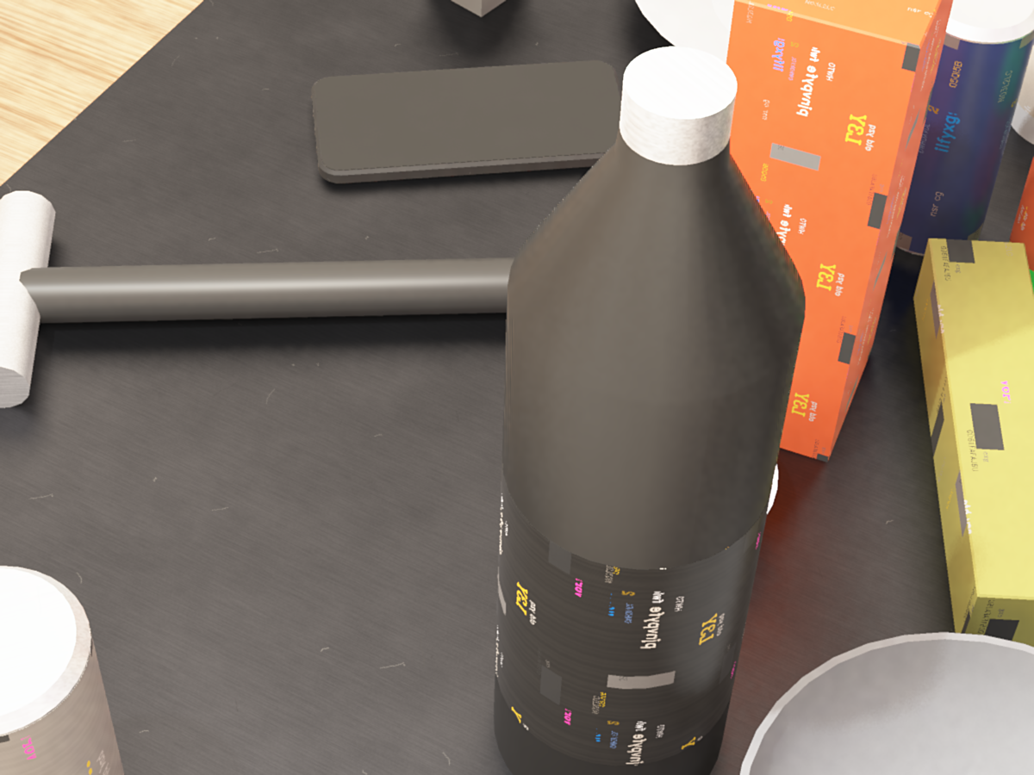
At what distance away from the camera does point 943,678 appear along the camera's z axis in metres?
0.727

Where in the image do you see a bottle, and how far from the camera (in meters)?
(639, 439), 0.559 meters

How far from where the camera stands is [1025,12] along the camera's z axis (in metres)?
0.835

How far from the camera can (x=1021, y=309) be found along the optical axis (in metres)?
0.848

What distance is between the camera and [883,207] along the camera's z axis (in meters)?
0.728

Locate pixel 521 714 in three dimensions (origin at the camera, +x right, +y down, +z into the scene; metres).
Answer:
(0.002, 0.116, 0.695)

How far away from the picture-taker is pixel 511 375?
23.05 inches

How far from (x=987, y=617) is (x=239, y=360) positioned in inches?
13.44

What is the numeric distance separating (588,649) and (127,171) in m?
0.422

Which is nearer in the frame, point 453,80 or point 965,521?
point 965,521

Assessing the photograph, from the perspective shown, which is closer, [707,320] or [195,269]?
[707,320]

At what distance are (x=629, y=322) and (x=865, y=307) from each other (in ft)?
0.872

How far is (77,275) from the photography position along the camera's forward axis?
867 millimetres

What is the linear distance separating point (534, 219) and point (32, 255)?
0.770ft

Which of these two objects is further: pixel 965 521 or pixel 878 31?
pixel 965 521

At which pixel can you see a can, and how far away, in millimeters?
[968, 120], 859 millimeters

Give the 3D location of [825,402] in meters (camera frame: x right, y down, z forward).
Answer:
(0.128, 0.006, 0.812)

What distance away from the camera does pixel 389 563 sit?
79.6cm

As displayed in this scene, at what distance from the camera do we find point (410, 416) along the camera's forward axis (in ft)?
2.788
